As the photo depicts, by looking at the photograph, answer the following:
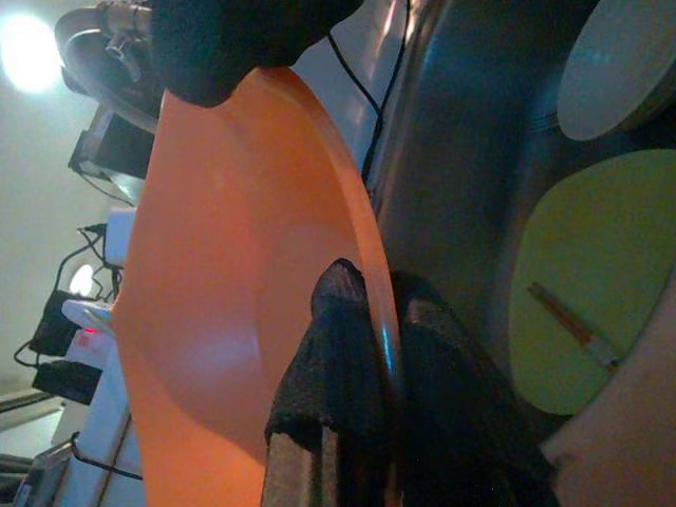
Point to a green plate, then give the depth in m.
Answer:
(593,275), 0.363 m

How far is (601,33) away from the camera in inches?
16.21

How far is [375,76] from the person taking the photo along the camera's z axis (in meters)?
0.64

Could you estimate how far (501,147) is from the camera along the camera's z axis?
0.52 meters

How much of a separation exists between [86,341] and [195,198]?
0.43m

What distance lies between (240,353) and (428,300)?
6.49 inches

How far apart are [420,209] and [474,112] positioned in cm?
14.3

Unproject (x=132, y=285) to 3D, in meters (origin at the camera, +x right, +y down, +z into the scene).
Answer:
(-0.114, 0.016, 0.224)

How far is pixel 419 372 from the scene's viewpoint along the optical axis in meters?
0.06

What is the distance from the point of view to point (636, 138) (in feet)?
1.20

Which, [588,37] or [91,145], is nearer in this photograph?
[588,37]

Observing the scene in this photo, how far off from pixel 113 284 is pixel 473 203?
45.2cm

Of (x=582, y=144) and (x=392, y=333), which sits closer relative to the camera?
(x=392, y=333)

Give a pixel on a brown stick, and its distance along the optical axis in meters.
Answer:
(566,321), 0.376 meters

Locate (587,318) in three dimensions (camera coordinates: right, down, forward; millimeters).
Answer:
(201, 52, 355)

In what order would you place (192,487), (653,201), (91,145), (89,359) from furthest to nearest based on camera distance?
(91,145), (89,359), (653,201), (192,487)

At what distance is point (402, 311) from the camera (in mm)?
73

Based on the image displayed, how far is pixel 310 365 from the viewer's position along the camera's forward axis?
0.07 meters

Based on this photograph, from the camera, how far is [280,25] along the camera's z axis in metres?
0.09
